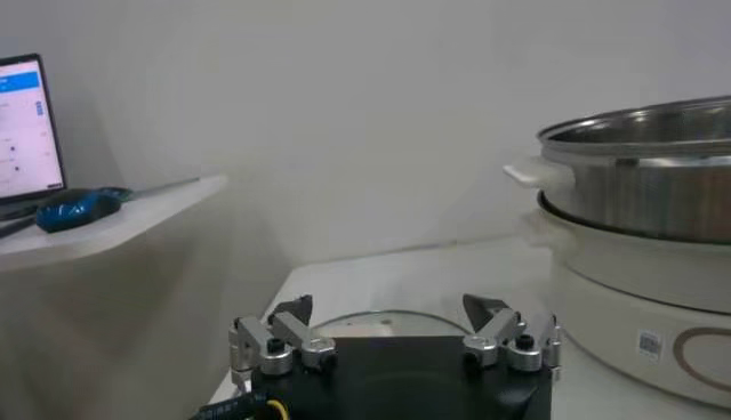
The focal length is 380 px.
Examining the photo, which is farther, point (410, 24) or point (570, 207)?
point (410, 24)

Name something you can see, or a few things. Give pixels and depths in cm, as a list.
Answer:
- cover [388,324]: 48.8 cm

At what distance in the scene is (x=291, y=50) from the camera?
64.9cm

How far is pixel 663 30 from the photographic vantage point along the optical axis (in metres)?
0.603

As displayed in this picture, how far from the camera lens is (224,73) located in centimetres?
66.8

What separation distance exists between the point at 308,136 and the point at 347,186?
0.383ft

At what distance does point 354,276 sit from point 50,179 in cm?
54.7

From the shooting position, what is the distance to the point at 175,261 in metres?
0.781

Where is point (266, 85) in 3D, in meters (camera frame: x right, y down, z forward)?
(-0.183, -0.229, 0.668)

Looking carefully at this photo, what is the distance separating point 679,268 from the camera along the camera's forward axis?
0.270 m

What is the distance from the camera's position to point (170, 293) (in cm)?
80.3

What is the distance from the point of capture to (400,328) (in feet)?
1.561

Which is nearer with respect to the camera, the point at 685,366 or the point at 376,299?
the point at 685,366

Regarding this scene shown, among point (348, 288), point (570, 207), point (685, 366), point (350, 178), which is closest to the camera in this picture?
point (685, 366)

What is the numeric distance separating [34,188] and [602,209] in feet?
2.735

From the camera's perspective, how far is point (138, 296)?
0.810m

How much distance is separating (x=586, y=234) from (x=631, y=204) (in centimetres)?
5.0

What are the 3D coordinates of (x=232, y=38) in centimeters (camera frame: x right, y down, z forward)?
(-23.9, -30.6, 65.1)
